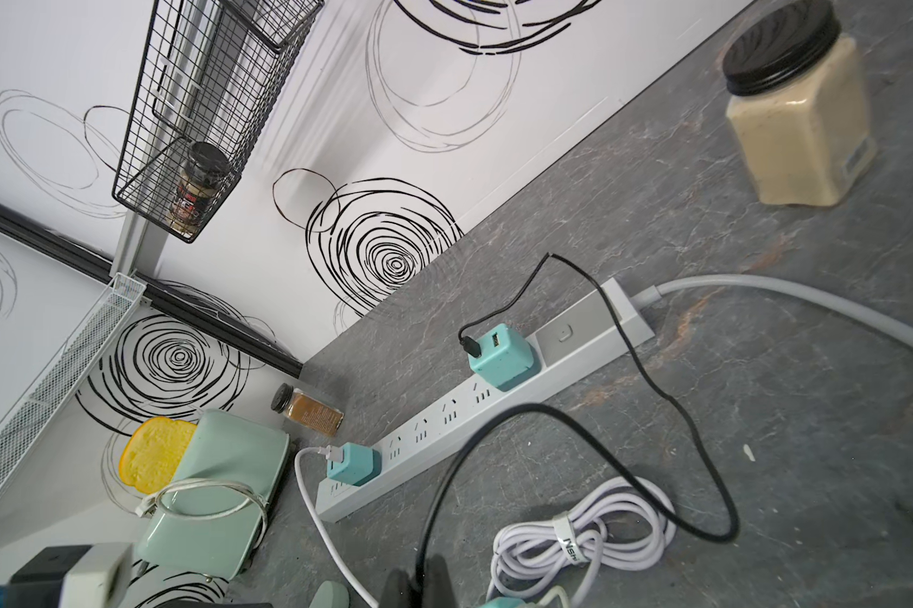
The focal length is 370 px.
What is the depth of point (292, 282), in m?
0.824
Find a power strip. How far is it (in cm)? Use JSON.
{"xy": [576, 344], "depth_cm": 30.0}
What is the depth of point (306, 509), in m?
0.513
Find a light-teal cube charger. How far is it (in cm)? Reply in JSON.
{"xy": [507, 362], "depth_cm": 30.6}
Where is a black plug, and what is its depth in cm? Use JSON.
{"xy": [471, 344], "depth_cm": 30.6}
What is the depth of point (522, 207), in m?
0.506
